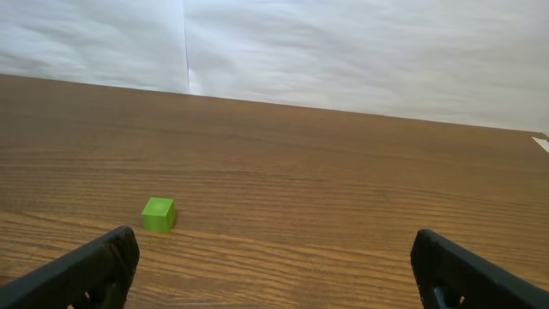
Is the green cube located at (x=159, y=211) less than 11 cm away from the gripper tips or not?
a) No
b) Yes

a)

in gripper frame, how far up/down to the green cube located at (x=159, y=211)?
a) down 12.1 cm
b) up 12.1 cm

a)

